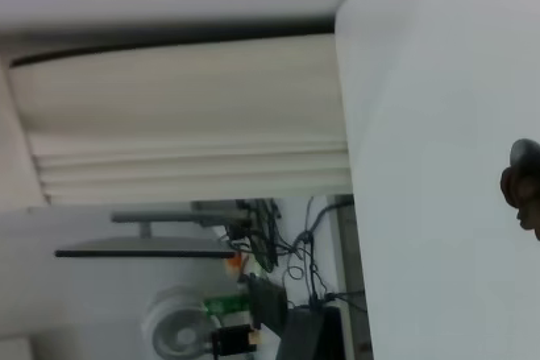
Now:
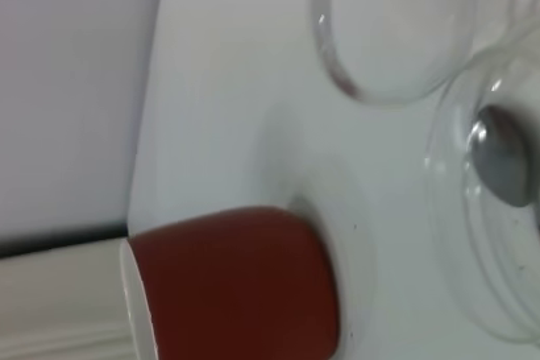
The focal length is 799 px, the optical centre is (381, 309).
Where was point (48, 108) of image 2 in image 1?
out of view
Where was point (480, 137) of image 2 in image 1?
out of view
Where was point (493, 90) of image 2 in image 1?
out of view
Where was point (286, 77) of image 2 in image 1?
out of view
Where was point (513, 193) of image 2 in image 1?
out of view
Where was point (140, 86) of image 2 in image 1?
out of view
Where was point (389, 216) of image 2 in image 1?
out of view
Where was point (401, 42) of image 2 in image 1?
out of view
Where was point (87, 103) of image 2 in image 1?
out of view
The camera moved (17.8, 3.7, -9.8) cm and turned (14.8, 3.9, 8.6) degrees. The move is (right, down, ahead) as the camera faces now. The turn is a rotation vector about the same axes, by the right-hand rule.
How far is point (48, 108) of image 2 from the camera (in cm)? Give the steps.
Same point in image 1: out of view, so can't triangulate
Depth by eye ~ 72.0 cm
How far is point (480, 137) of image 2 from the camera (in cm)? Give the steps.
Same point in image 1: out of view, so can't triangulate
Depth by eye ~ 24.7 cm
